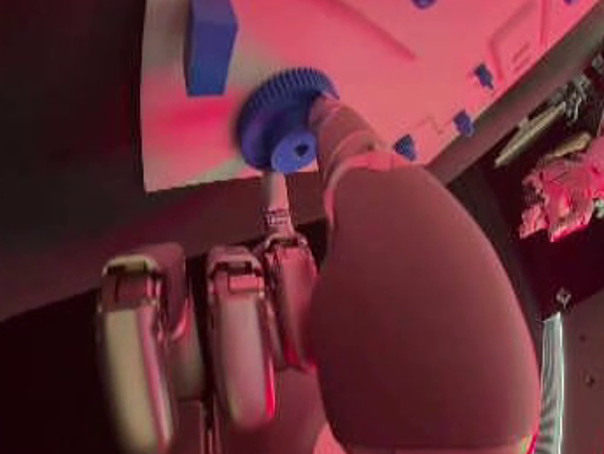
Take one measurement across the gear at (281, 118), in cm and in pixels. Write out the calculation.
True size ≈ 5.2 cm
Edges: (263, 171), (300, 67)
Size in the image = √((300 − 263)² + (171 − 67)²) = 110 px
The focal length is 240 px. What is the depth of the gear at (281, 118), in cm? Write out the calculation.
Depth = focal length × true size ÷ size in the image = 240 × 5.2 ÷ 110 = 11.3 cm
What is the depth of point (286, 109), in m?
0.109
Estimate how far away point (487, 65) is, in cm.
18.6
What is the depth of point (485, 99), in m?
0.262
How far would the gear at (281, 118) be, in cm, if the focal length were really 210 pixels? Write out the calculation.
Depth = focal length × true size ÷ size in the image = 210 × 5.2 ÷ 110 = 9.9 cm
